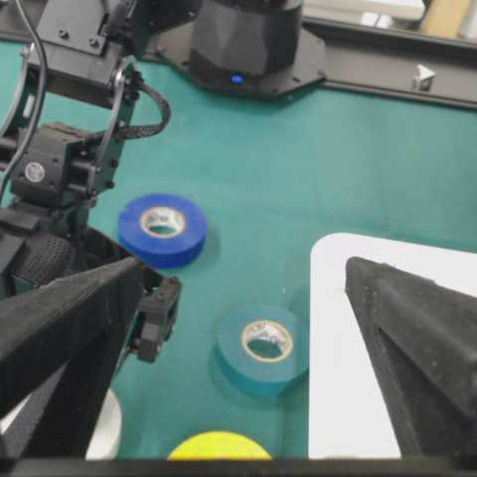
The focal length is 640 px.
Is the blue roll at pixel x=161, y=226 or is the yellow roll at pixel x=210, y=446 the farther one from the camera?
the blue roll
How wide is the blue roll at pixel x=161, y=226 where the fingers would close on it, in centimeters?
about 6.8 cm
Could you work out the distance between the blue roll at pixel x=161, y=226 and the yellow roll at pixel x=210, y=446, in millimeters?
about 208 mm
